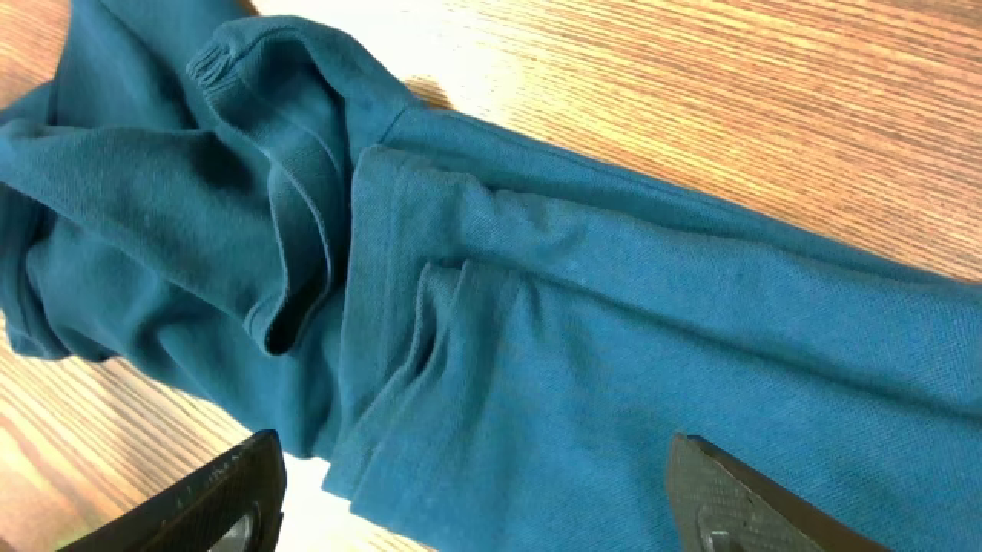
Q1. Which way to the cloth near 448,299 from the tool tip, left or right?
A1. left

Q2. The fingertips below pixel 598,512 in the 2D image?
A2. no

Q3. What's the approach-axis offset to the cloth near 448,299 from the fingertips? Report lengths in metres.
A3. 0.098

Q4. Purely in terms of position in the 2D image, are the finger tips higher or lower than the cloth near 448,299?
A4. lower

